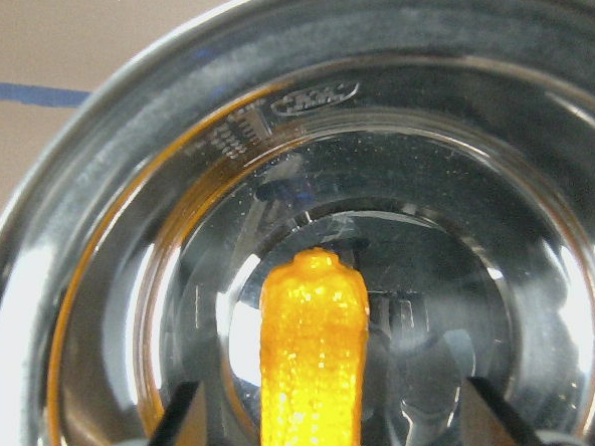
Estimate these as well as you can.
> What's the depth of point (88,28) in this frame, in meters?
Roughly 0.238 m
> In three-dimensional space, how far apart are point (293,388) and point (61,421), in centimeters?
Roughly 7.4 cm
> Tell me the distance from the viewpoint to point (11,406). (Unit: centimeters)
Roughly 13.0 cm
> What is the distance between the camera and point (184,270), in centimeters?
Roughly 19.5 cm
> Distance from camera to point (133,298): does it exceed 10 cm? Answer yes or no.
Yes
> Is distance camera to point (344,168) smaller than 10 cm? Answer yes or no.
No
